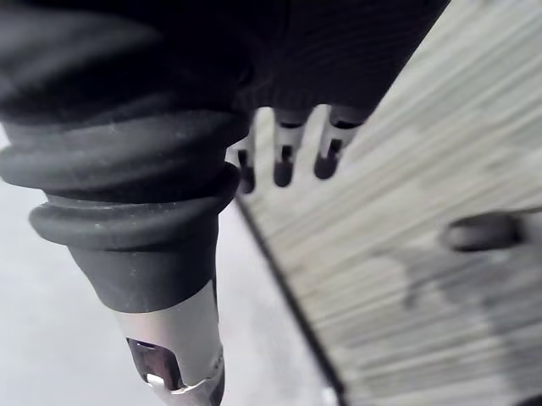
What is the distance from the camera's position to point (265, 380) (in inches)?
20.11

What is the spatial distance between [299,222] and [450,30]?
542mm

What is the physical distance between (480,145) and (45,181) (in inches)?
25.91

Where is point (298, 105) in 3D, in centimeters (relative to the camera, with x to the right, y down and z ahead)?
(1.3, -4.1, 9.8)

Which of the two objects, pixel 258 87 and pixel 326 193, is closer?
pixel 258 87

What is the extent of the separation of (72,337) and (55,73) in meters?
0.419

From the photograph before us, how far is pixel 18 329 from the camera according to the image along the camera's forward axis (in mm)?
306

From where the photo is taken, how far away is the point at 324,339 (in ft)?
2.256

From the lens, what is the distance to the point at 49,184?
49 millimetres

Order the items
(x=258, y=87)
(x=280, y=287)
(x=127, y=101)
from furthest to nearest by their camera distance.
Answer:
(x=280, y=287) → (x=258, y=87) → (x=127, y=101)

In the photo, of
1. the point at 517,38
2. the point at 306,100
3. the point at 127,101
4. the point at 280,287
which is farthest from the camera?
the point at 280,287

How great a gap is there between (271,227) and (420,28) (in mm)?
735

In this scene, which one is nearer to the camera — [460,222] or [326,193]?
[460,222]

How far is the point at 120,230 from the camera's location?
0.056 m

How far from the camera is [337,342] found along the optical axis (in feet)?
2.187

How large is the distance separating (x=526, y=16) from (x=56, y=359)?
3.079ft

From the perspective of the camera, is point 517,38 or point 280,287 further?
point 280,287

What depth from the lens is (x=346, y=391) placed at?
2.131 feet

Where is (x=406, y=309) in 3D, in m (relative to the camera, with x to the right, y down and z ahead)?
(0.316, 0.216, 0.569)

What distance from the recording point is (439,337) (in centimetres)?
53.0

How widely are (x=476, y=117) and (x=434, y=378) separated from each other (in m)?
0.540

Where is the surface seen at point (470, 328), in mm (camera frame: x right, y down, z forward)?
(406, 229, 500)

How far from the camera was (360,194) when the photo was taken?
632mm
